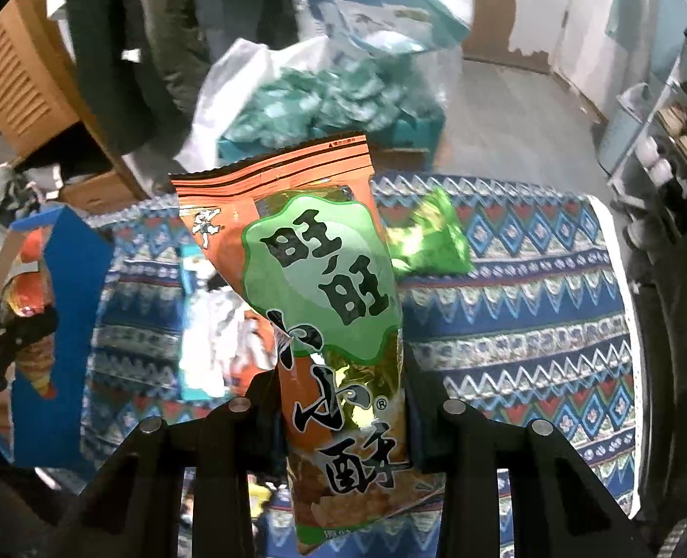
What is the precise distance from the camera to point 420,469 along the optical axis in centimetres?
6.7

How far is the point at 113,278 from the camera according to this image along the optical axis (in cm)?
31.1

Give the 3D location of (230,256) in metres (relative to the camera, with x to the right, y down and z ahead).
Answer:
(-0.036, -0.007, 0.092)

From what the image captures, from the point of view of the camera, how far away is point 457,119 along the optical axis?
943 mm

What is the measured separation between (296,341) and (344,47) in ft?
1.615

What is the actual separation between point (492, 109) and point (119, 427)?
139.0 centimetres

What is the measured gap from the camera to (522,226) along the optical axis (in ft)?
0.928

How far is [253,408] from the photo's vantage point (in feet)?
0.258

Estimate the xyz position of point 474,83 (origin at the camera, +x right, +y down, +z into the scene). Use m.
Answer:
(0.582, -0.870, 1.050)

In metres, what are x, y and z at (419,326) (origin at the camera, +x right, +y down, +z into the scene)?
(0.070, 0.044, 0.269)

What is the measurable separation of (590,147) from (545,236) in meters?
1.108

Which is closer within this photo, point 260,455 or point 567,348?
point 260,455

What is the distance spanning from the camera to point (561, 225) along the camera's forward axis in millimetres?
271

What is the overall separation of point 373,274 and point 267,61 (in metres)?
0.469

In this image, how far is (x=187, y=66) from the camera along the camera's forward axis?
34.2 centimetres

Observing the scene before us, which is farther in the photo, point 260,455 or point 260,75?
point 260,75

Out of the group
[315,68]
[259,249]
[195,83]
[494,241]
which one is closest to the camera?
[259,249]

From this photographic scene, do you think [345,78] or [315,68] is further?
[315,68]

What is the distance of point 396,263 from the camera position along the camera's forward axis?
242mm

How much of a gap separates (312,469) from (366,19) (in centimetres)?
41.9

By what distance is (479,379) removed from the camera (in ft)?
0.792

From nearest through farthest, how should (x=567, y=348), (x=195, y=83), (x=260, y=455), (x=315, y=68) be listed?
(x=260, y=455) → (x=567, y=348) → (x=195, y=83) → (x=315, y=68)

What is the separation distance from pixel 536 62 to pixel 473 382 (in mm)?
1773
